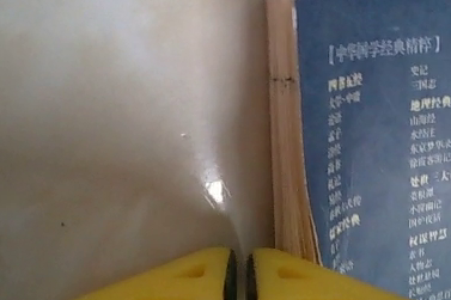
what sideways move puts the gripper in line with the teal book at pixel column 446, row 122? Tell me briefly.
Roughly 4.5 centimeters to the right.
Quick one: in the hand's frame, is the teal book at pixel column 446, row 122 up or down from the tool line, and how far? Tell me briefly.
2.2 centimeters up relative to the gripper axis.
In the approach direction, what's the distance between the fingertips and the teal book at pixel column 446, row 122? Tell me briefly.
Approximately 2.2 centimeters.
